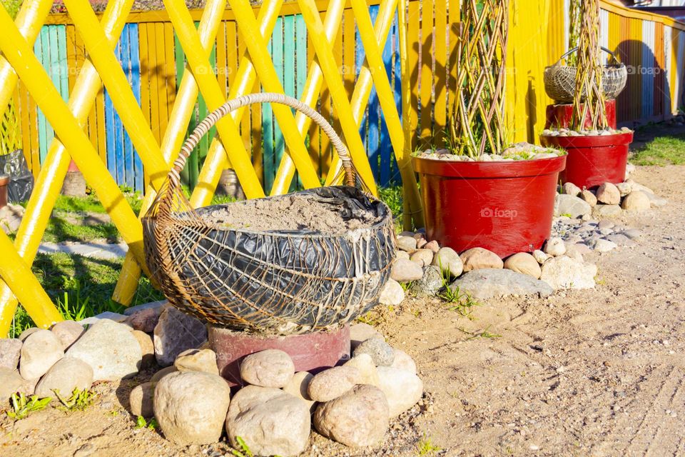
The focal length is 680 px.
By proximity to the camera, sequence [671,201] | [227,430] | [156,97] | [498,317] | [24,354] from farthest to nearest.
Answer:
[156,97] → [671,201] → [498,317] → [24,354] → [227,430]

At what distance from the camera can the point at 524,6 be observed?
5754mm

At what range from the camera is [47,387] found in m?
2.52

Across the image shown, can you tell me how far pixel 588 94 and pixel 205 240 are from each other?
198 inches

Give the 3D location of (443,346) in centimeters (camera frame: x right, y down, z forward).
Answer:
(46, 53, 310)

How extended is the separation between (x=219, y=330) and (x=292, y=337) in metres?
0.27

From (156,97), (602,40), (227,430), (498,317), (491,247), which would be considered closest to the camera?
(227,430)

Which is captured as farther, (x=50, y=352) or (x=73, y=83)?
(x=73, y=83)

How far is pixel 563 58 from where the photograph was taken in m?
7.09

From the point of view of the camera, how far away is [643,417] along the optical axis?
2.37 m

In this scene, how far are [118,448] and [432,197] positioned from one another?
101 inches

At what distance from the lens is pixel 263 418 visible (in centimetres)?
211

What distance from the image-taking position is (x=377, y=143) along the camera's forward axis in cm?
667

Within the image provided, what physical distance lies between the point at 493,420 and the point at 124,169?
6174mm

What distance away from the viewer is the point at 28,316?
3.38 metres

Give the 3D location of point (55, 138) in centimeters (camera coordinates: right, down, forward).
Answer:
(-130, -41, 308)

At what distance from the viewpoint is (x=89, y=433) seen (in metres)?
2.32

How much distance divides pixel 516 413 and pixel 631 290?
1717 millimetres

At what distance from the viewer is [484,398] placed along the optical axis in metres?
2.55

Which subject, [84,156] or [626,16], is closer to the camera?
[84,156]

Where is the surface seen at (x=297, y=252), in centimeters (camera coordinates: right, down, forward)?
(-15, 8, 225)

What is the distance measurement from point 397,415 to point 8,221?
4.47 metres

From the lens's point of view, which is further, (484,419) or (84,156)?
(84,156)
